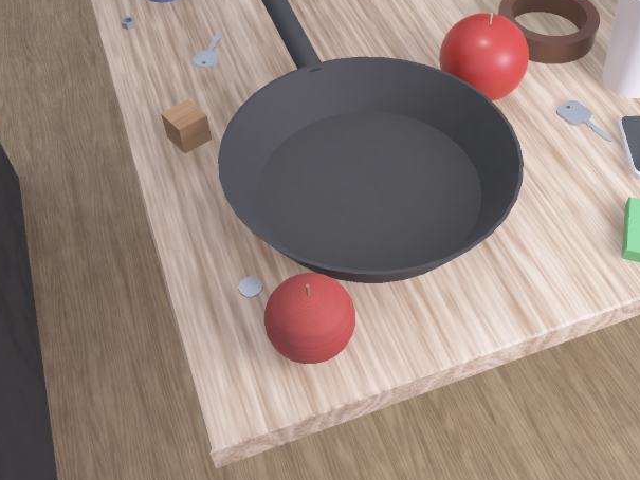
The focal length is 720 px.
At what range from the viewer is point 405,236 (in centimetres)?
56.3

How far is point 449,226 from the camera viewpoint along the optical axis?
22.35 inches

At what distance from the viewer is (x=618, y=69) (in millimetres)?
647

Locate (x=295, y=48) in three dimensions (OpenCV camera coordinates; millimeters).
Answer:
(-22, -172, 646)

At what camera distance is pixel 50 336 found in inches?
54.41

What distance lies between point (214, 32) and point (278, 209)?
0.256m

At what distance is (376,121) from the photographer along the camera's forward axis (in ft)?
2.123

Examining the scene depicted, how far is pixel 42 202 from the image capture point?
1.593 m

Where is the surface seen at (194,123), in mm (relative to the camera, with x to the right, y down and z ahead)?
(-106, -99, 618)

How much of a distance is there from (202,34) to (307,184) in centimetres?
24.0

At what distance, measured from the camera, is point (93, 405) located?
129.1cm

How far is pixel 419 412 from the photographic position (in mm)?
1254

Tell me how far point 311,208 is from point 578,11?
373 mm

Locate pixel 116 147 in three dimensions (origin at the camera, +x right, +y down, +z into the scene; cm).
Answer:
(-46.6, -21.4, 169.3)

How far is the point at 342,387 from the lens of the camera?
48.9cm
